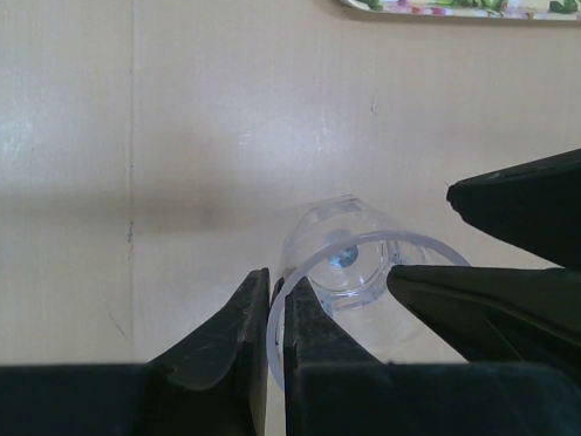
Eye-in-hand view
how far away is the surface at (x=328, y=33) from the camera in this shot 0.262 m, roughly.
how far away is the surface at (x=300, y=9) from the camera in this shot 0.254 m, roughly.
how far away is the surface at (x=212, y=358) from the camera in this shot 0.081 m, roughly.
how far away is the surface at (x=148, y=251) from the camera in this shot 0.234 m, roughly.
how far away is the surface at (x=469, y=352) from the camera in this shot 0.118 m, roughly.
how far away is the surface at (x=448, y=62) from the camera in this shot 0.296 m, roughly.
